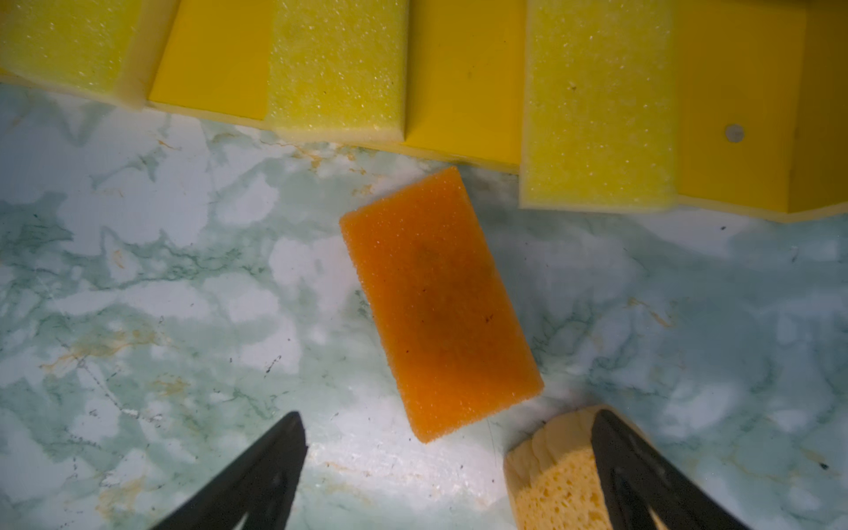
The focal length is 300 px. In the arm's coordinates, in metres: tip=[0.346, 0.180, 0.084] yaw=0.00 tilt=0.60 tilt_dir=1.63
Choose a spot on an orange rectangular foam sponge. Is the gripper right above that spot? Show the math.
Orange rectangular foam sponge: at (452, 337)
Where the gripper would land: (444, 382)
Gap right in the image ≈ 0.003 m
Gap up in the image ≈ 0.021 m
Image right, in the arm's axes = (cos(yaw), sin(yaw)) = (cos(0.00), sin(0.00)) = (1.000, 0.000)
Image up, in the arm's axes = (-sin(yaw), cos(yaw)) = (0.000, 1.000)
Move = gap right × image right + gap up × image up = 0.003 × (1.000, 0.000) + 0.021 × (0.000, 1.000) = (0.003, 0.021) m
New position = tip + move = (0.346, 0.180) + (0.003, 0.021) = (0.349, 0.201) m
Distance to move = √(0.003² + 0.021²) = 0.021 m
Lined up (within 0.02 m)? 0.021 ≥ 0.02, so no
